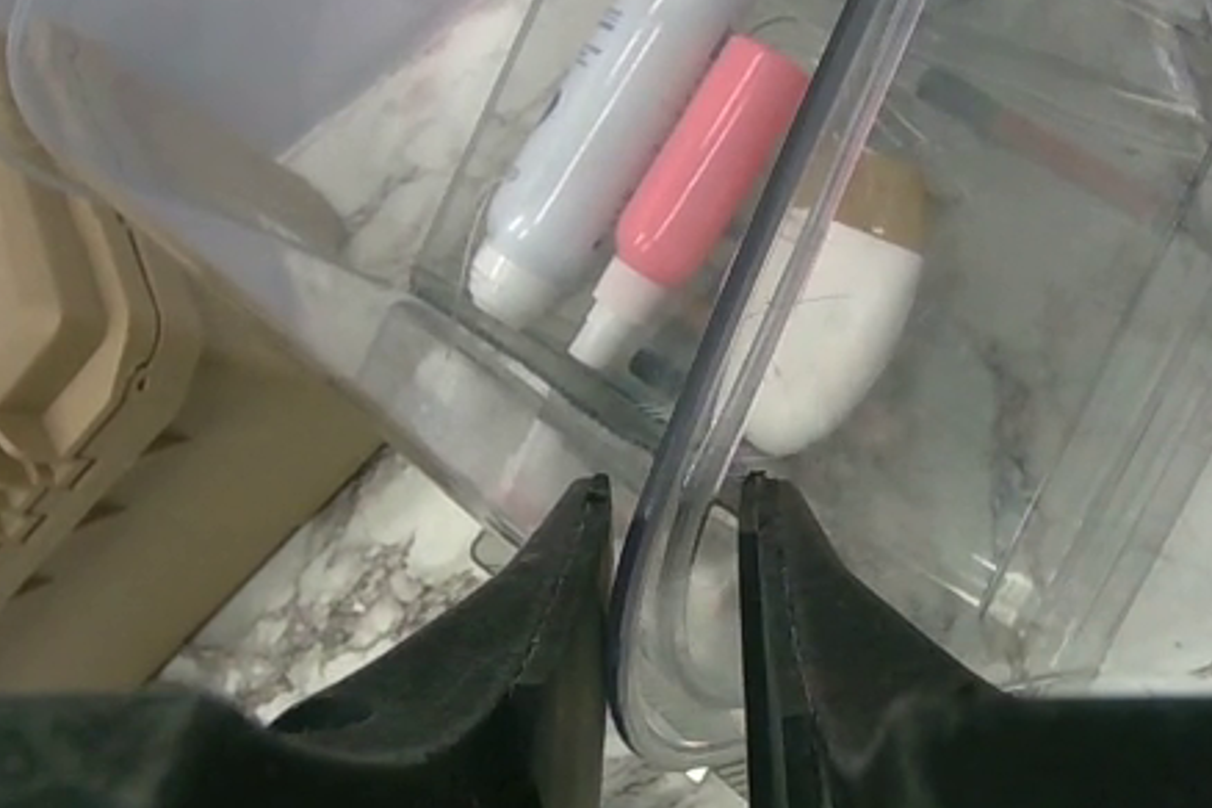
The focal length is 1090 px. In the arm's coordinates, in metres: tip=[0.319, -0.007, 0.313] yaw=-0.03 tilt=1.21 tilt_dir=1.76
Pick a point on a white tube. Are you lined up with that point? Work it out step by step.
White tube: pixel (585, 159)
Where the gripper would land if lowered vertically: (1143, 603)
Gap right in the picture ≈ -0.139 m
Gap up in the picture ≈ 0.150 m
Picture right, in the arm's axes = (cos(yaw), sin(yaw)) = (cos(-0.03), sin(-0.03)) = (1.000, -0.030)
Picture up, in the arm's axes = (-sin(yaw), cos(yaw)) = (0.030, 1.000)
Move = gap right × picture right + gap up × picture up = -0.139 × (1.000, -0.030) + 0.150 × (0.030, 1.000) = (-0.135, 0.154) m
Goal = tip + move = (0.319, -0.007) + (-0.135, 0.154) = (0.184, 0.147) m
Length of the move = √((-0.135)² + 0.154²) = 0.205 m
Lined up (within 0.02 m)? 0.205 ≥ 0.02, so no
